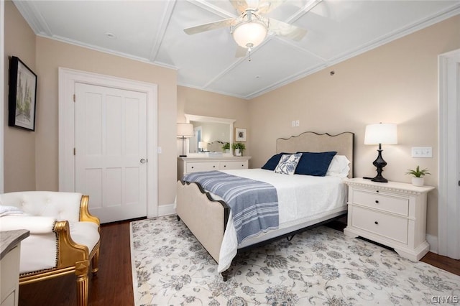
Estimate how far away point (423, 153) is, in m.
2.107
